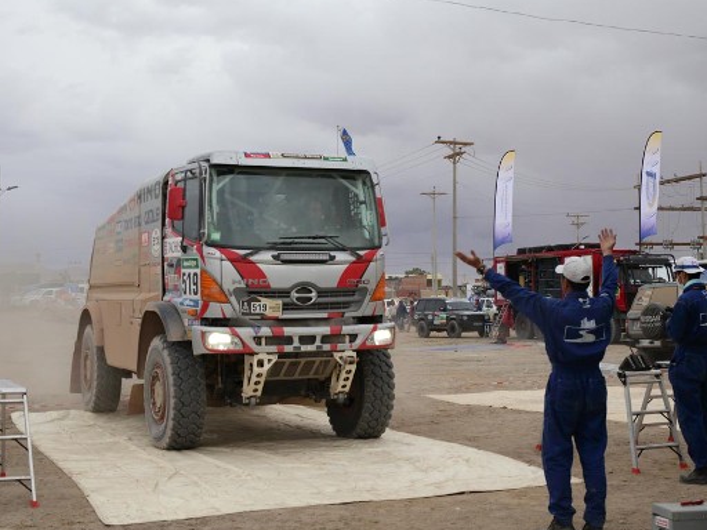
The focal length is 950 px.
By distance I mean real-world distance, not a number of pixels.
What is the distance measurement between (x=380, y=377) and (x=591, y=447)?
4296 millimetres

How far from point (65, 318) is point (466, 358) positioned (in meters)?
26.1

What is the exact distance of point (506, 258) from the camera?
36.7 meters

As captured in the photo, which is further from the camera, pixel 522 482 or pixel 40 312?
pixel 40 312

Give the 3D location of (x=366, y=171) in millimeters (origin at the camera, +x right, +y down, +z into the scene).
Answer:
(144, -1018, 10418)

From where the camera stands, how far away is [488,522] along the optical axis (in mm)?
6923

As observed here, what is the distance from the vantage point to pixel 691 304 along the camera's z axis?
832 cm

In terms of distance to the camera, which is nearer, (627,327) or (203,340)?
(203,340)

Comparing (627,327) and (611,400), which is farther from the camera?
(627,327)

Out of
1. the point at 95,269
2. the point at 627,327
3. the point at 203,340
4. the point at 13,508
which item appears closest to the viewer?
the point at 13,508

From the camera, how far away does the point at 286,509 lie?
7422 mm

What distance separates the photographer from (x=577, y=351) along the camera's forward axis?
6424 millimetres

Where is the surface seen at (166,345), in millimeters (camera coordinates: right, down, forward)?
(-1970, 851, 10123)

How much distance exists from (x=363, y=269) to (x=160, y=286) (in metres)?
2.43

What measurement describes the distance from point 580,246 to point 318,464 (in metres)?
24.8

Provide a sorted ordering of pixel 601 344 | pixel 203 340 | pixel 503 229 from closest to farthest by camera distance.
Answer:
pixel 601 344
pixel 203 340
pixel 503 229

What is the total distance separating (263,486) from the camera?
27.0 feet

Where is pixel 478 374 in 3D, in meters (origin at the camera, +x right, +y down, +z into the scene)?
(2.69, 2.36, 20.48)

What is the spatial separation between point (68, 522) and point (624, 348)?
24468mm

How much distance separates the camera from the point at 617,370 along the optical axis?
9.16m

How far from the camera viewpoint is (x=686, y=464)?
9296mm

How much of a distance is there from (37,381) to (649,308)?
40.0 ft

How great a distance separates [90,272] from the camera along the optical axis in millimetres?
14834
